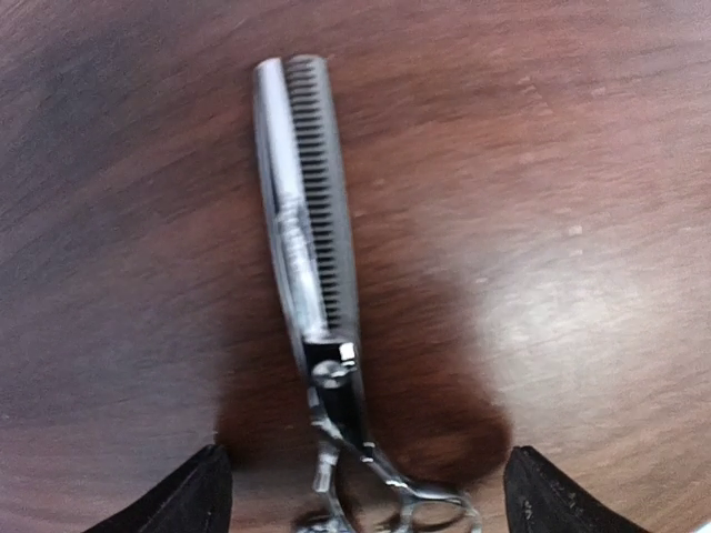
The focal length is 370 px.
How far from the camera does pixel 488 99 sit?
0.253ft

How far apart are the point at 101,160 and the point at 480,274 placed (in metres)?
0.10

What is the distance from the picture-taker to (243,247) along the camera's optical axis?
3.23 inches

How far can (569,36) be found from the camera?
0.241 feet

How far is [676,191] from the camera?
0.08m

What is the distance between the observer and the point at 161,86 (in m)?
0.07

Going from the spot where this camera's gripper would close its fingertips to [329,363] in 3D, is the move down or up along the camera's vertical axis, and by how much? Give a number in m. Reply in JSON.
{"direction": "up", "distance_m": 0.034}

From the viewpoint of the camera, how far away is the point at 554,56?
7.5 cm

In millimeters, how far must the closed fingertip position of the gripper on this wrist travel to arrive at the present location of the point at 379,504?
18

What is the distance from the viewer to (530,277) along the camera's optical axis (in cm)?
8.6

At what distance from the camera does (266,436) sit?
0.304 feet

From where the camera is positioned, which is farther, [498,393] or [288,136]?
[498,393]

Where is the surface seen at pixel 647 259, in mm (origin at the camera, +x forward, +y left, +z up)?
(87, -81, 5)

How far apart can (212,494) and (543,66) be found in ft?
0.45

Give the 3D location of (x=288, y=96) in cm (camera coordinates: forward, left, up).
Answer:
(7.2, 1.6, 3.9)

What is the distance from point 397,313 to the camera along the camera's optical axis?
0.284 feet

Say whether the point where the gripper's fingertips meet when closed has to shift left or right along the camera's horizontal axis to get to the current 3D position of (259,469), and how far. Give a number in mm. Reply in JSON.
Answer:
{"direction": "left", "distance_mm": 31}

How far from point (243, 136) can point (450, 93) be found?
4.8cm

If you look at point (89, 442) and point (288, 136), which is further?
point (89, 442)

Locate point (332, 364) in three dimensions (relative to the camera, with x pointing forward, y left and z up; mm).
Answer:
(80, 7, -19)

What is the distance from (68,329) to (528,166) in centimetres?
13.2

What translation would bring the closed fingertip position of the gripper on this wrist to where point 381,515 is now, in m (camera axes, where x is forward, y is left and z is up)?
(0.007, -0.004, -0.021)

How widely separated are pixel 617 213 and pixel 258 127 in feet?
0.30

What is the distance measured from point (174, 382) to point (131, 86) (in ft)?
0.26
